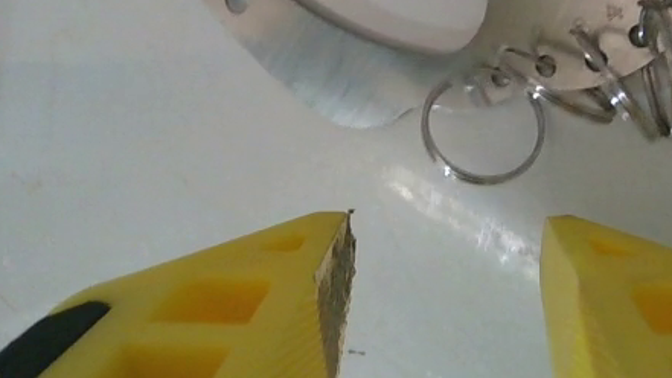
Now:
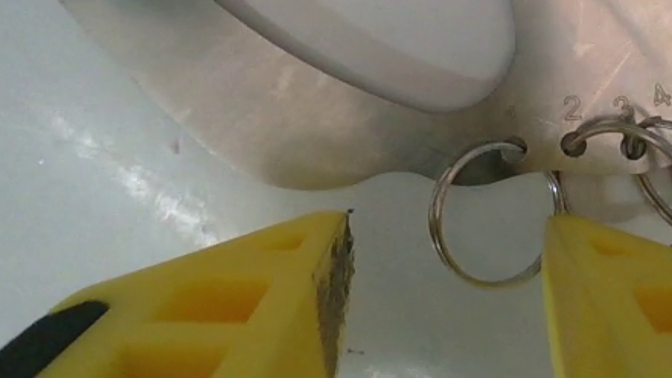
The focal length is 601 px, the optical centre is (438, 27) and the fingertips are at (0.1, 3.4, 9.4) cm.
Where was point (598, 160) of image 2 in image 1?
[569, 76]
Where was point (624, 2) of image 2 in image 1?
out of view
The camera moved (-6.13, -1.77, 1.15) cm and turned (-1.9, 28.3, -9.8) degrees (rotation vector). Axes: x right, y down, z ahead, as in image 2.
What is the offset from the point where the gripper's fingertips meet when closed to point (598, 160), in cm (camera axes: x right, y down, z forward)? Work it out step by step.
In image 1: (569, 76)
Lens distortion: small
Without the rotation = (569, 76) rotated by (1.9, -28.3, 9.8) degrees = (258, 52)
Parallax in x = 258 - 598 = -340 px
Pixels from centre = 258 - 438 = -180 px
Depth = (focal length · move right - pixels from centre · move ahead) / parallax = (601 · (-6.13) - (-180) · 1.15) / (-340) = (-3684.13 - (-207)) / (-340) = -3477.13 / (-340) = 10.2 cm
Right of the camera = (x - centre x) · depth / focal length = (598 - 438) · 10.2 / 601 = 2.7 cm
Down from the camera = (y - centre y) · depth / focal length = (160 - 27) · 10.2 / 601 = 2.3 cm
Offset = (right, down, depth) - fingertips = (2.7, 2.3, 10.2) - (0.1, 3.4, 9.4) = (2.6, -1.1, 0.8) cm
Between the fingers? maybe
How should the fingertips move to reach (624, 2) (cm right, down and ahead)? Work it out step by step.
In image 1: out of view, so can't triangulate
Depth by eye ≈ 10.2 cm
Right of the camera = (x - centre x) · depth / focal length = (624 - 438) · 10.2 / 601 = 3.2 cm
Down from the camera = (y - centre y) · depth / focal length = (2 - 27) · 10.2 / 601 = -0.4 cm
Offset = (right, down, depth) - fingertips = (3.2, -0.4, 10.2) - (0.1, 3.4, 9.4) = (3.1, -3.8, 0.8) cm
Between the fingers? no
